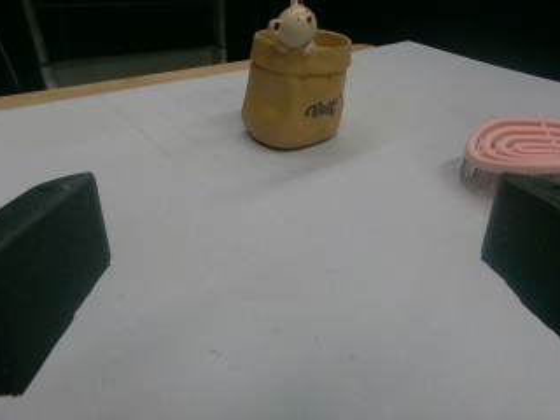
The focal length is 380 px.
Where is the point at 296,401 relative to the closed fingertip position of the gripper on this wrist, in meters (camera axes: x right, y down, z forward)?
(0.002, 0.076, 0.034)

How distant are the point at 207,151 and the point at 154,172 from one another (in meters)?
0.048

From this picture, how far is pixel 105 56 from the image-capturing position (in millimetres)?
1522

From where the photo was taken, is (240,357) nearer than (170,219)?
Yes

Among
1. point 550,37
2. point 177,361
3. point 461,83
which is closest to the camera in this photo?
point 177,361

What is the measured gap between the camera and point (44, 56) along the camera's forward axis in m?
1.366

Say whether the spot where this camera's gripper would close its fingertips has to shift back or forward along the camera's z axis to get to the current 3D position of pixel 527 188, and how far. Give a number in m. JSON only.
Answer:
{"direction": "back", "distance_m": 0.035}

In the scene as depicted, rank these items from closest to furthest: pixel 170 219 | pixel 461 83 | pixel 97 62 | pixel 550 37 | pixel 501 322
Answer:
pixel 501 322, pixel 170 219, pixel 461 83, pixel 550 37, pixel 97 62

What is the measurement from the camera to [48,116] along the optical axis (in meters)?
0.335

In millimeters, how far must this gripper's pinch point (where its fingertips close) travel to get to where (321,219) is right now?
129

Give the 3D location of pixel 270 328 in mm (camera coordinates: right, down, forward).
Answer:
(-4, 52, 167)

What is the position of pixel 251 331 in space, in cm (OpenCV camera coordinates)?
(-1.3, 5.3, 16.6)

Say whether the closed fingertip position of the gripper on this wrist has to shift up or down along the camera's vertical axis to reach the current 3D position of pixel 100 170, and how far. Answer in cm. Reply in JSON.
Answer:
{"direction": "up", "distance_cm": 2.3}

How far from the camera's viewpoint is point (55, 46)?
4.593ft

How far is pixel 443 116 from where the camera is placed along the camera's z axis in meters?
0.390

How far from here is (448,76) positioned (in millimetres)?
505

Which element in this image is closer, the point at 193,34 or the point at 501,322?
the point at 501,322

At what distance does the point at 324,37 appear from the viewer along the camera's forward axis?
12.46 inches

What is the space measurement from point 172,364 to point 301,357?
5.2 centimetres

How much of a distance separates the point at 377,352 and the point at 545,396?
6.6cm

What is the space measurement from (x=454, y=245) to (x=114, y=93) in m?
0.352

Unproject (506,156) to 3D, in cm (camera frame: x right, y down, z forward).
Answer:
(15.0, -3.5, 25.1)

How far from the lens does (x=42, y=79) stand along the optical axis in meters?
1.405

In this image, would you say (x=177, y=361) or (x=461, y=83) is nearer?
(x=177, y=361)

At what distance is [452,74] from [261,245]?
1.445ft

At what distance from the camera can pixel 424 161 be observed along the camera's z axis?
30.5 centimetres

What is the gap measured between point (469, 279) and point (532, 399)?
0.213 feet
